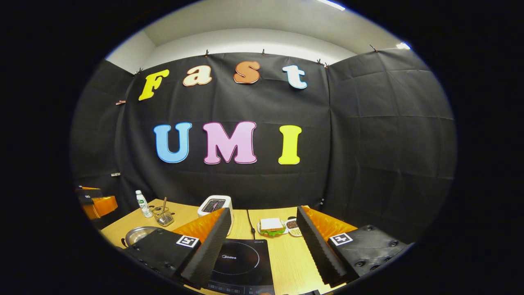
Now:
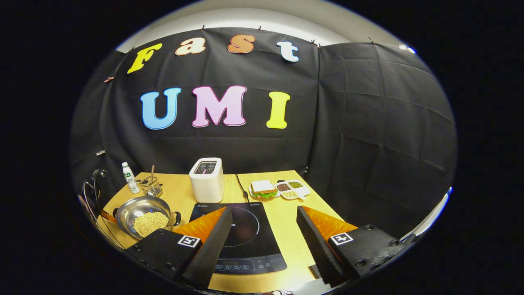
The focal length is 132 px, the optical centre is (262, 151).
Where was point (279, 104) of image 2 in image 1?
[291, 139]
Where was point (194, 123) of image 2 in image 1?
[206, 160]
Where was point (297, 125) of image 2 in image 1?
[310, 160]
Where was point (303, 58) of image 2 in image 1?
[312, 82]
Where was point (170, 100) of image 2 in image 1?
[181, 135]
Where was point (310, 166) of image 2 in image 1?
[326, 198]
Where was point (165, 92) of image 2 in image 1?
[177, 126]
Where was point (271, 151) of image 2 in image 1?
[284, 186]
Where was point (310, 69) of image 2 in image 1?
[320, 94]
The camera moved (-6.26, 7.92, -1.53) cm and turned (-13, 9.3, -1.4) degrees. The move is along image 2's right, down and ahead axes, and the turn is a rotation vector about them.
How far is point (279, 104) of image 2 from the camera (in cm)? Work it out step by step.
In image 1: (291, 139)
Lens distortion: too large to triangulate
Depth ≈ 90.9 cm
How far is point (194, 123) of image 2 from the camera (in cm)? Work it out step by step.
In image 1: (206, 160)
Lens distortion: too large to triangulate
Depth ≈ 79.3 cm
